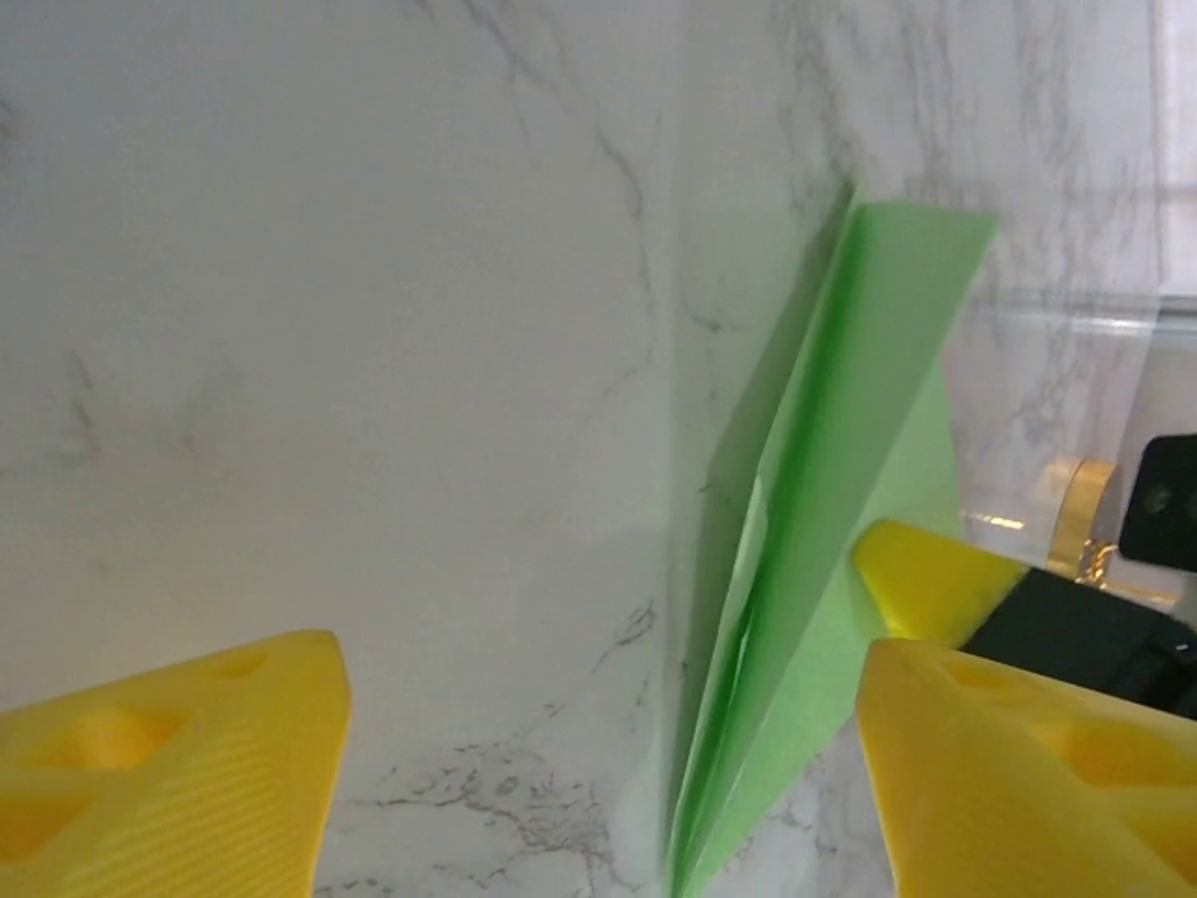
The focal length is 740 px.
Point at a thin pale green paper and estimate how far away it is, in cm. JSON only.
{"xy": [857, 448], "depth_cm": 19.8}
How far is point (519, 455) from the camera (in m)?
0.13
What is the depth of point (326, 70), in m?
0.10
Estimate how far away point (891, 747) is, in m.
0.09
